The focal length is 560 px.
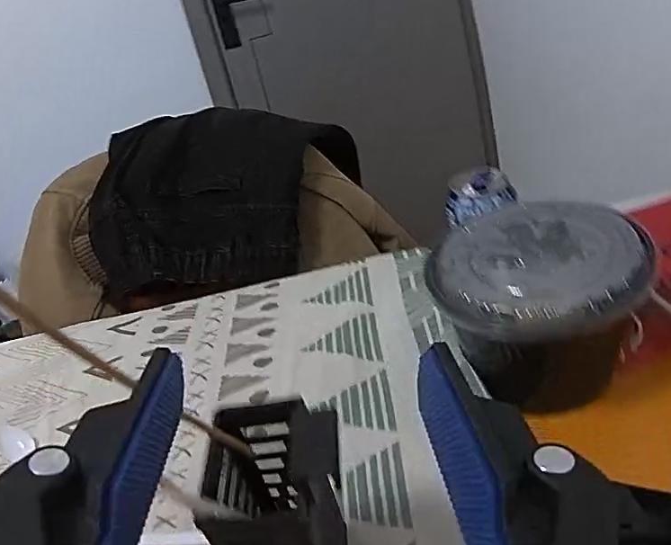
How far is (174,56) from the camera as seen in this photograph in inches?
62.71

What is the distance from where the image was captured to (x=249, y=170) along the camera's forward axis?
0.653m

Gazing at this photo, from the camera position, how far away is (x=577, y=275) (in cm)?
33.5

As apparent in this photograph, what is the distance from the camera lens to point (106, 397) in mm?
487

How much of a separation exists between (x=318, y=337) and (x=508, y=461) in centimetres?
42.5

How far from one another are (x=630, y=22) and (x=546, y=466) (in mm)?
1016

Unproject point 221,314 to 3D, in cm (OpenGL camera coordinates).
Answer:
(-12.2, -4.6, -58.7)

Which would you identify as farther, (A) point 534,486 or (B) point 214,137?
(B) point 214,137

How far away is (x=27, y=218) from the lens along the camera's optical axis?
5.849ft

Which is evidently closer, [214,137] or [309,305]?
[309,305]

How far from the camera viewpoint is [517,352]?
1.128 feet

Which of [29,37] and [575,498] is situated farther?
[29,37]

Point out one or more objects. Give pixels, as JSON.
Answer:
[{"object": "black slotted holder", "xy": [289, 504]}, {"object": "wooden chopstick", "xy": [62, 337]}]

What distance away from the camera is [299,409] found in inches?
10.25

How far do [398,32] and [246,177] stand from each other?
48.17 inches

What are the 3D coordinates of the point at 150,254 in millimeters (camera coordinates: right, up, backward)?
(-225, 20, -648)

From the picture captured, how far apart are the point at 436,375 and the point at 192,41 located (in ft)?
5.591

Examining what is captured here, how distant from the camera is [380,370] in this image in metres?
0.453
